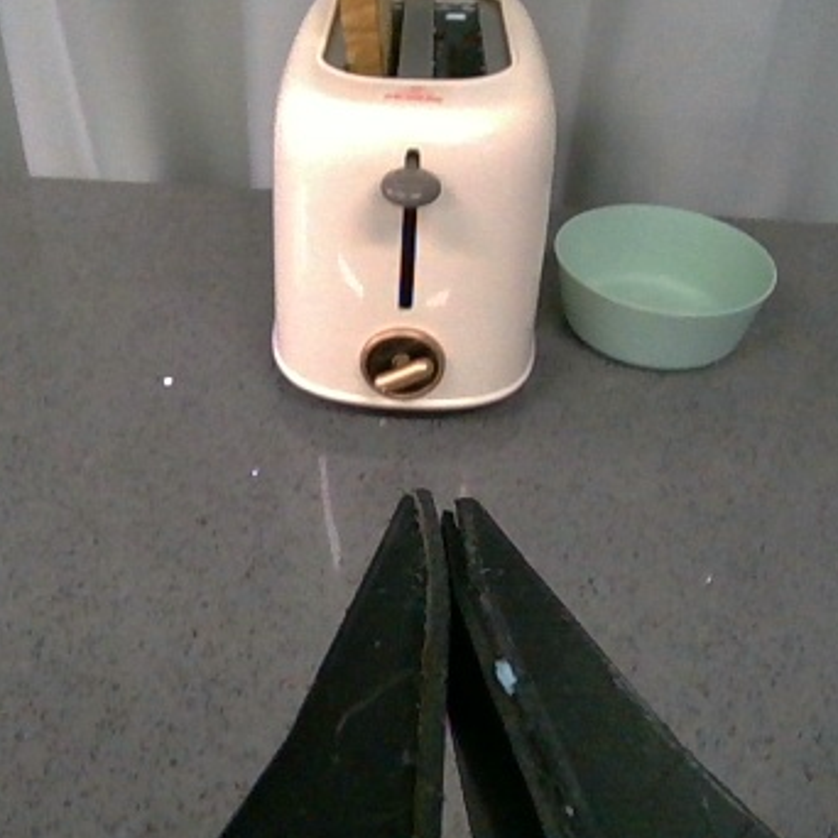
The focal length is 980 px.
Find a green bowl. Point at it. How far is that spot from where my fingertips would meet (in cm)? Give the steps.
Where the fingertips would meet: pixel (430, 531), depth ≈ 10.2 cm
Green bowl: pixel (665, 285), depth ≈ 59.5 cm
Forward = object depth - fingertip depth = 59.5 - 10.2 = 49.3 cm
Right of the fingertips ≈ 18.6 cm
Down from the fingertips ≈ -4.5 cm
Total distance = √(forward² + right² + down²) = √(49.3² + 18.6² + (-4.5)²) = 52.9 cm
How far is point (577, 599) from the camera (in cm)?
39.5
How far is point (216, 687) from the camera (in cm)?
35.7
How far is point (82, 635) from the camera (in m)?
0.377
